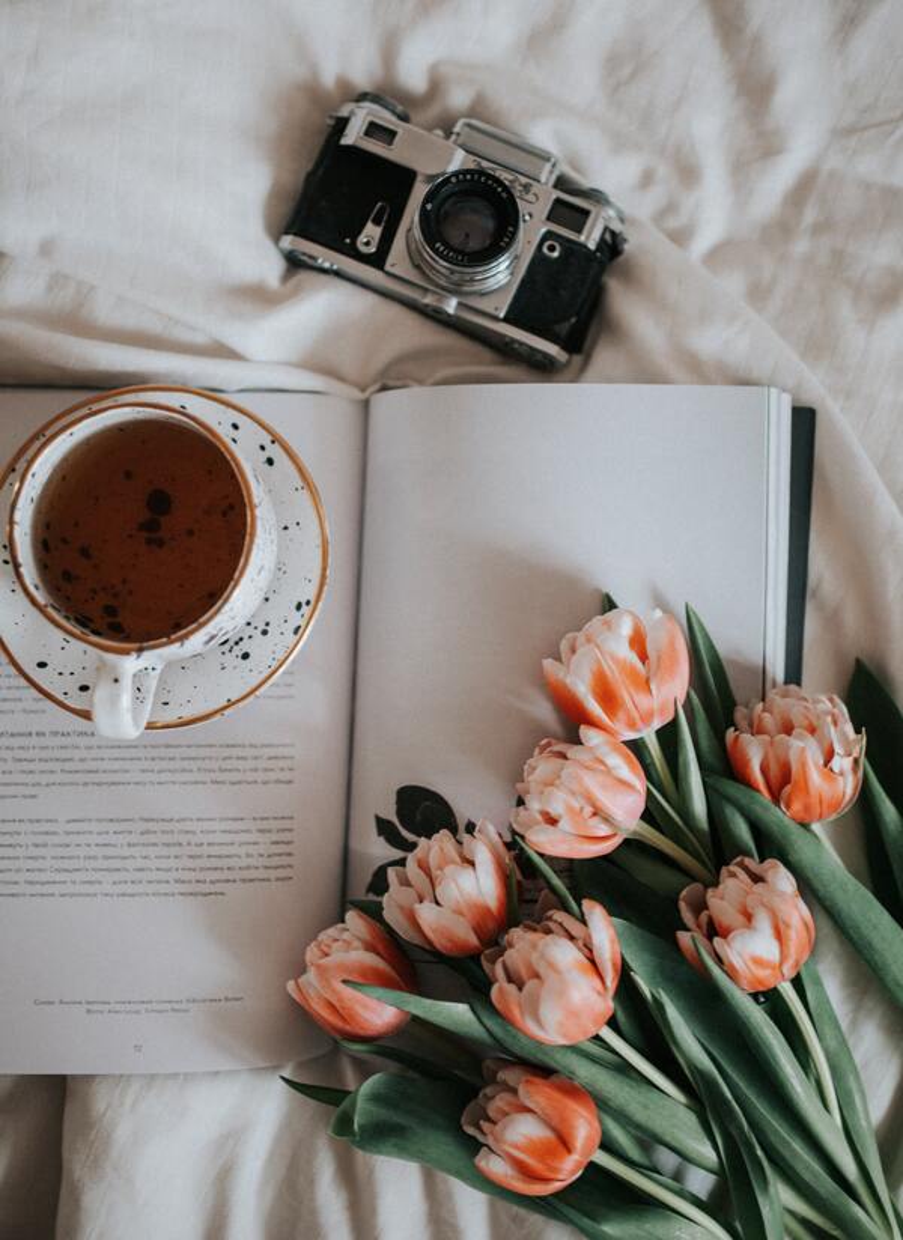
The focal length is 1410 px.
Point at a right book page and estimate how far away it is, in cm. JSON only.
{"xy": [542, 565], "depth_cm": 60.2}
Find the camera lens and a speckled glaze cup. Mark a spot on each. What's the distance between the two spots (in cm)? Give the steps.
Camera lens: at (467, 232), depth ≈ 63.3 cm
Speckled glaze cup: at (182, 644), depth ≈ 53.9 cm
Offset in the image plane ≈ 21.4 cm
Depth offset = 63.3 - 53.9 = 9.4 cm
Distance = √(offset in the image plane² + depth offset²) = √(21.4² + 9.4²) = 23.4 cm
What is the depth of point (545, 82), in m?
0.650
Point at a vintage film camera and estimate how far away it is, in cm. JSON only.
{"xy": [459, 227], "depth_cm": 63.3}
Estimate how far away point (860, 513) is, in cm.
61.2
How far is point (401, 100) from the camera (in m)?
0.656
